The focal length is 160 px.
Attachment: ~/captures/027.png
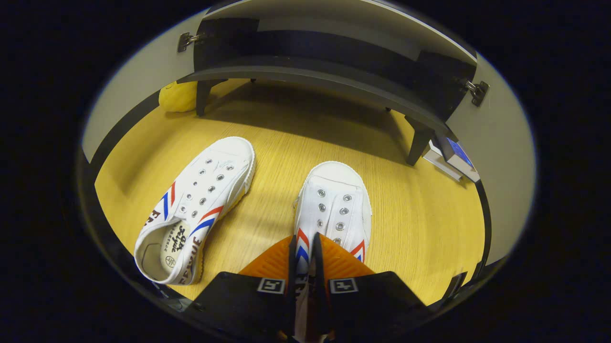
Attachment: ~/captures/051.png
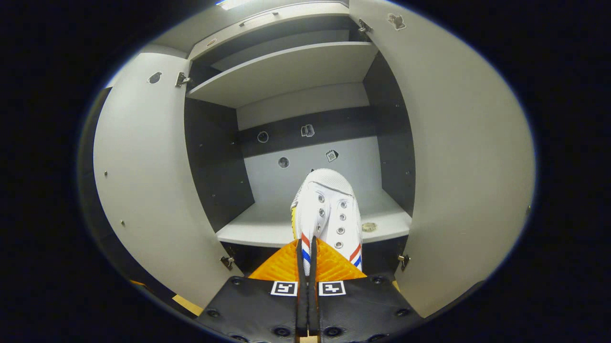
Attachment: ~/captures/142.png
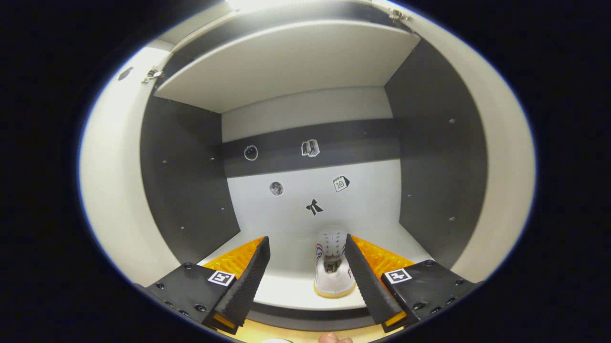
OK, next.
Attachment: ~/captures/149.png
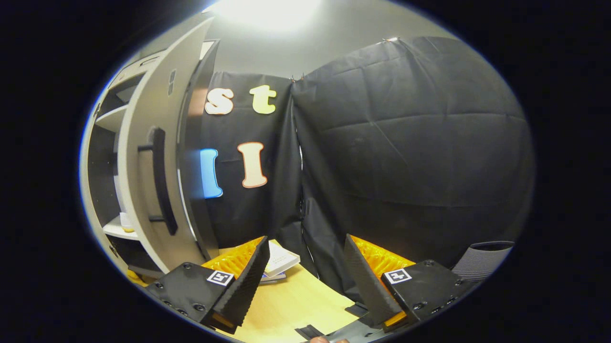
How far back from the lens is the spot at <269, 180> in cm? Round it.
93cm

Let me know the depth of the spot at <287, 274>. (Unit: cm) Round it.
51cm

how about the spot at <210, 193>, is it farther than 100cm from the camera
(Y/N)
N

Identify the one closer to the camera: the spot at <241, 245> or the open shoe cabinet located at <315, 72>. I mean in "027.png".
The spot at <241, 245>

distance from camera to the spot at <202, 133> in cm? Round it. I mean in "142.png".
31cm

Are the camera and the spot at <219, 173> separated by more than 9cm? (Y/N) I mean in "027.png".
Y

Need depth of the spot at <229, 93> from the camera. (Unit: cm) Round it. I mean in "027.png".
31cm

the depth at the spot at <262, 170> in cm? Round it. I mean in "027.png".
20cm

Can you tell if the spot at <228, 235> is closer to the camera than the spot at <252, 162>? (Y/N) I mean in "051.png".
Y

